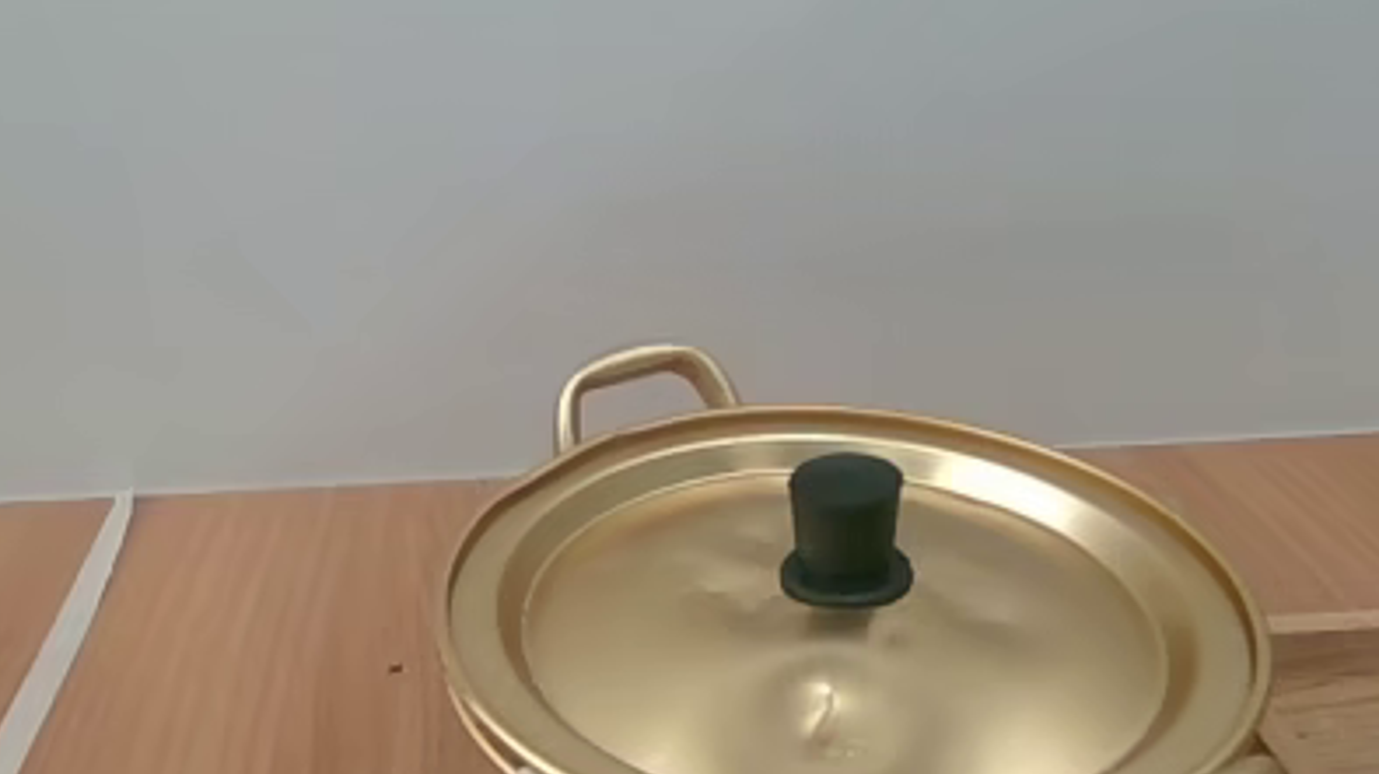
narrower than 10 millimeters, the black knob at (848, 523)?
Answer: No.
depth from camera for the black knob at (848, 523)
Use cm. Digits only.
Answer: 27.2
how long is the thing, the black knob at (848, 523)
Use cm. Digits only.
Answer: 3.2
